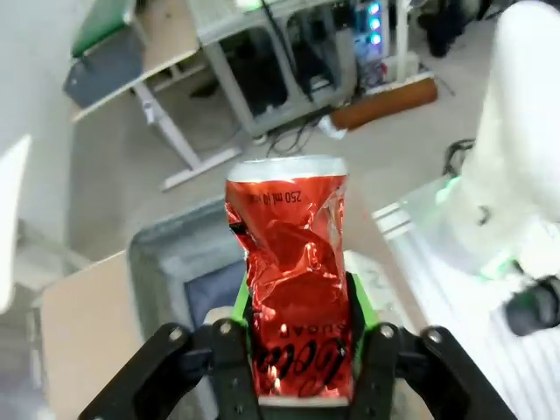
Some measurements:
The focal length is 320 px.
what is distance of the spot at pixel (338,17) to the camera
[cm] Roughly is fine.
Maybe 120 centimetres.
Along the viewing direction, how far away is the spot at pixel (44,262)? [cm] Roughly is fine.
Estimated at 132 centimetres.
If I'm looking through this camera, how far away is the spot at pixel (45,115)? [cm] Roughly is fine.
Roughly 170 centimetres from the viewpoint.
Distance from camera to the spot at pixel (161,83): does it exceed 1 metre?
yes
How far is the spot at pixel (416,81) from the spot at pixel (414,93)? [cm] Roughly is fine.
Somewhere around 16 centimetres.
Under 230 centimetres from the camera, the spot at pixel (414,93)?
yes
